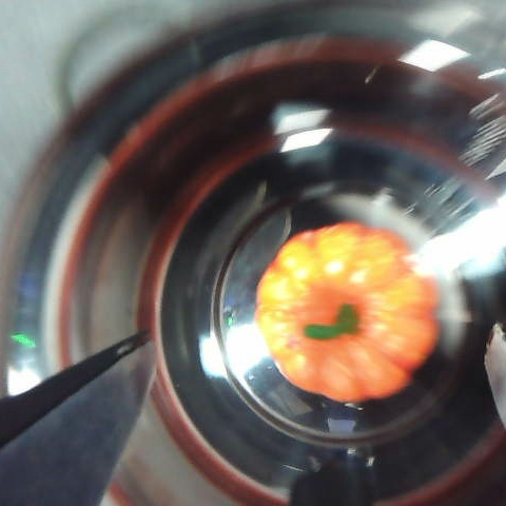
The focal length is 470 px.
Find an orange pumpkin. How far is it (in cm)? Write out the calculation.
Location: (346, 312)
Edge pixels: (346, 222), (346, 401)
Span in the image = 401 - 222 = 179 px
Actual span ≈ 7.2 cm
Distance from the camera = focal length × actual span / span in the image = 470 × 7.2 / 179 = 18.9 cm
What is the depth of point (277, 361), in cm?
19.1
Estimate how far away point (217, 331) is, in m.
0.25
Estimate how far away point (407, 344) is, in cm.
18.6
